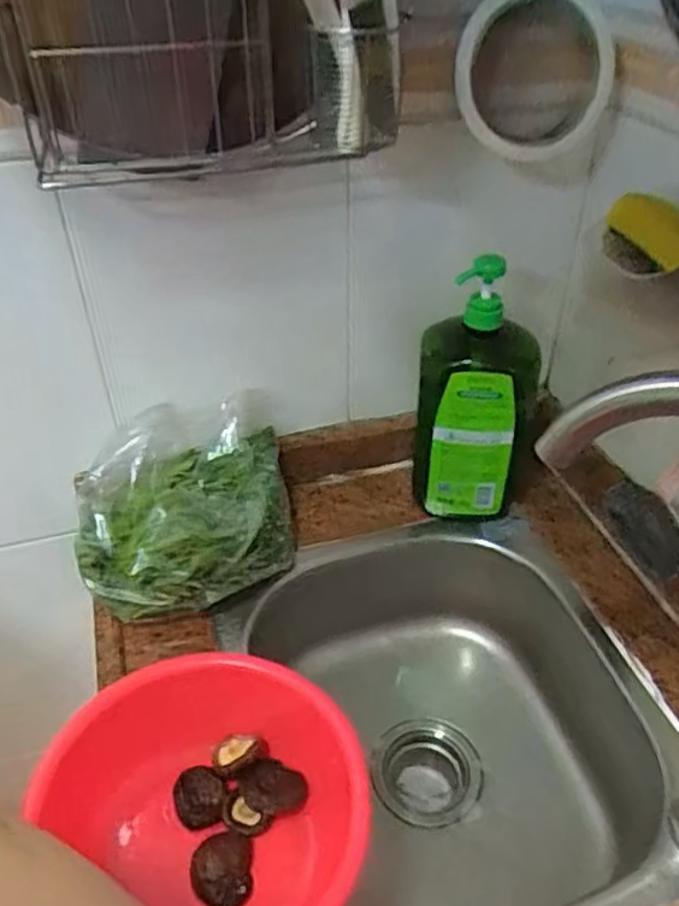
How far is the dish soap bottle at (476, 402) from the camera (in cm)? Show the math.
Endpoints: (488, 253), (472, 520)
Actual size ≈ 27.7 cm
Size in pixels = √((488 - 472)² + (520 - 253)²) = 267 px
Focal length ≈ 720 px
Depth = focal length × actual size / size in pixels = 720 × 27.7 / 267 = 74.7 cm
